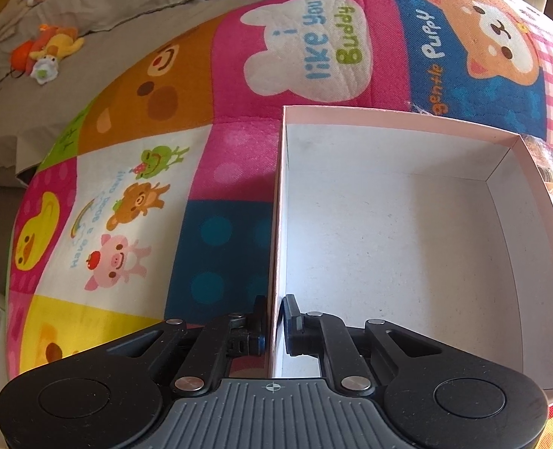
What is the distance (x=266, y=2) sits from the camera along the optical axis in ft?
0.829

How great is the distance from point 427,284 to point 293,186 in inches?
4.57

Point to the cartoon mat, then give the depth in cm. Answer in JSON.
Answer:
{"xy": [139, 211], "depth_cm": 22.1}

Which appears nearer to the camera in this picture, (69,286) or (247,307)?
(247,307)

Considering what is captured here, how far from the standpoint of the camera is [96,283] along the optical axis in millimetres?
193

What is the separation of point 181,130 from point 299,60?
0.134 metres

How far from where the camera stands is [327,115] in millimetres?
171

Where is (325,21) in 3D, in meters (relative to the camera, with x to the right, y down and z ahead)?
(0.048, -0.199, 0.222)

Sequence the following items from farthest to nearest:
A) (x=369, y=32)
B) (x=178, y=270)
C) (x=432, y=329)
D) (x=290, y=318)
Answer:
(x=369, y=32) → (x=178, y=270) → (x=432, y=329) → (x=290, y=318)

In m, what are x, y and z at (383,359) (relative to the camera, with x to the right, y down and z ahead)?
(0.031, 0.038, 0.070)

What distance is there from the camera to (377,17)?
213 millimetres

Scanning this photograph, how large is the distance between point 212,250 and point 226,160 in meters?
0.079

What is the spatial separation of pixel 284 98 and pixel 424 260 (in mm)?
185

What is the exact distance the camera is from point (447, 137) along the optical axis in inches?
6.68

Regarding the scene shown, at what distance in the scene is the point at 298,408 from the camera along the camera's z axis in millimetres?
50

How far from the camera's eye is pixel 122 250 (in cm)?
20.4

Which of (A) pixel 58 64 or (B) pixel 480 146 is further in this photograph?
(A) pixel 58 64

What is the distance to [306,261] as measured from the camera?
17.7 cm
